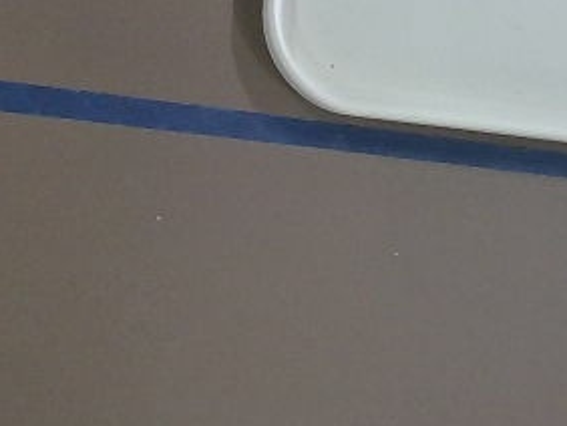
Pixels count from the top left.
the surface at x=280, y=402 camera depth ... 32.5 cm
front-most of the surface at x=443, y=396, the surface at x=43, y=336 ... The surface at x=43, y=336
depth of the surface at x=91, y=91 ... 30.1 cm
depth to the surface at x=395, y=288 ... 34.2 cm
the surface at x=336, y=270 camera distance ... 33.4 cm
